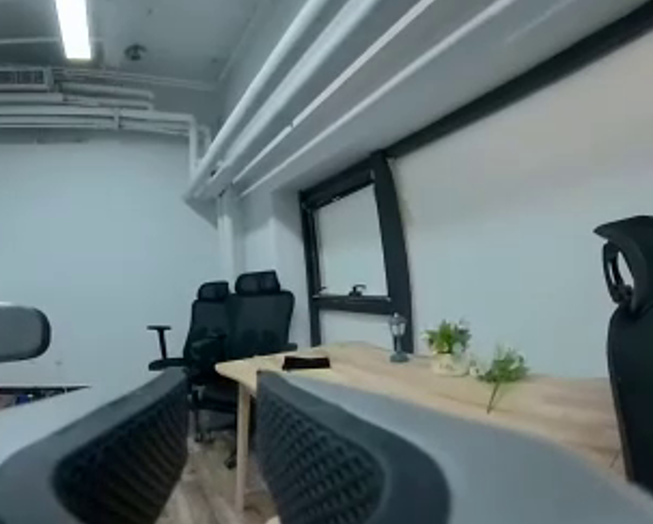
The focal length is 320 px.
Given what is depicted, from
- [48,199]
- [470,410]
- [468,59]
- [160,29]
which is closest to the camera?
[470,410]

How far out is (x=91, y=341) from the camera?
8.288ft

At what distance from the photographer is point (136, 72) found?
2493mm

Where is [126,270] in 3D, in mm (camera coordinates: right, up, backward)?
(-1913, -136, -2749)

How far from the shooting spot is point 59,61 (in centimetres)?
198.4

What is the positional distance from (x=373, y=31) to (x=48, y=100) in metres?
2.834

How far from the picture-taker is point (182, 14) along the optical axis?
1998mm

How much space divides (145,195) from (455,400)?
3.131m

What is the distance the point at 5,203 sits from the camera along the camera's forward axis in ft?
6.783

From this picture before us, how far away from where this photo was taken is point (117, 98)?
2.394 metres

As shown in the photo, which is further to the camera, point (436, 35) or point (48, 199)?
point (48, 199)

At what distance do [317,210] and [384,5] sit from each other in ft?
5.750

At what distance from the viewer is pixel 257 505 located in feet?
4.689

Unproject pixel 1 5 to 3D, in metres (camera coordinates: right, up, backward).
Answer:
(-2.337, 1.967, -1.141)

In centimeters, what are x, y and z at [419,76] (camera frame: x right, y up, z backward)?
(44.2, 77.3, -131.7)

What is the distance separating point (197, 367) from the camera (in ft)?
7.136

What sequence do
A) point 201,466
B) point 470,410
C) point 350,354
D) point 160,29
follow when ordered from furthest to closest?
1. point 160,29
2. point 201,466
3. point 350,354
4. point 470,410

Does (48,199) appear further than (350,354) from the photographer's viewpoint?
Yes

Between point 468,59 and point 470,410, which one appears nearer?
point 470,410

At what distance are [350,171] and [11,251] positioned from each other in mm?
3129

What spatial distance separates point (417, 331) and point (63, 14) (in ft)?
9.363

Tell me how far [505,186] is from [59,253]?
11.258 ft

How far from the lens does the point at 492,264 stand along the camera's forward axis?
1.504 m
